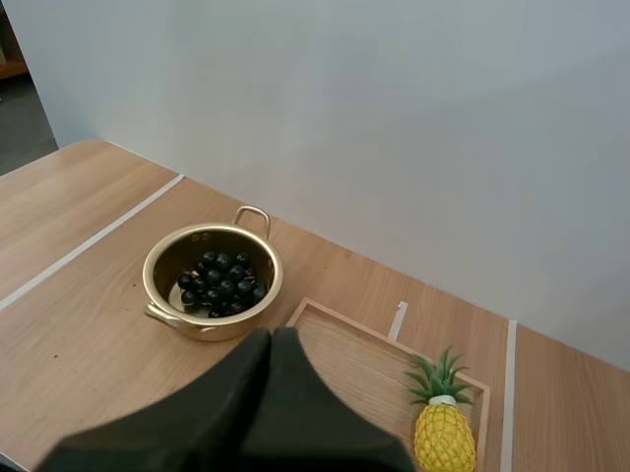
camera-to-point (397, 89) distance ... 45.3 cm
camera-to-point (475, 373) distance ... 50.5 cm
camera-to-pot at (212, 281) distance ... 48.1 cm
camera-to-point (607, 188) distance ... 42.2 cm
